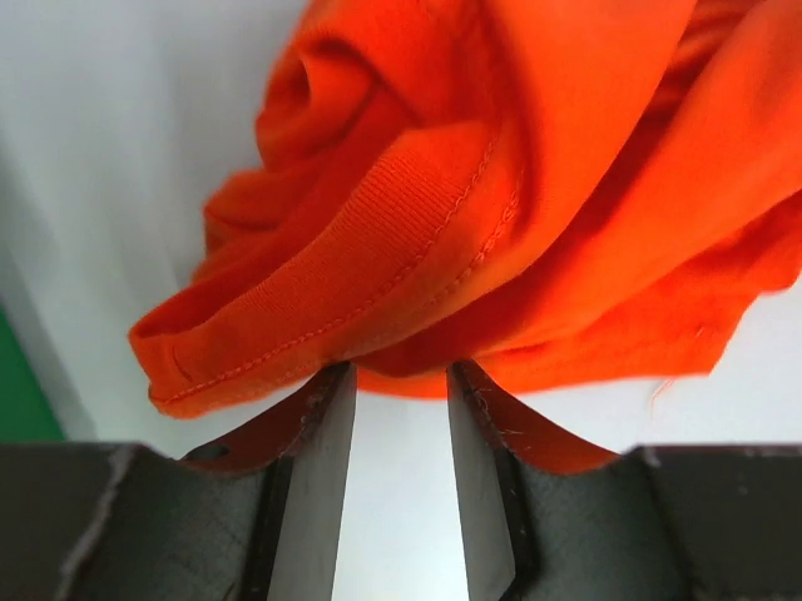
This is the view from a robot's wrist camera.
distance from fingertips to the bunched shirt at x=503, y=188?

~6.7 centimeters

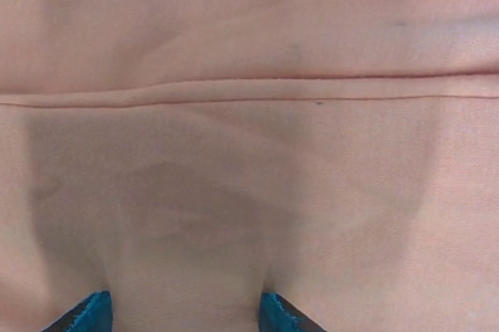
distance from fingertips to the flat orange t-shirt at x=182, y=132?

~4.8 centimeters

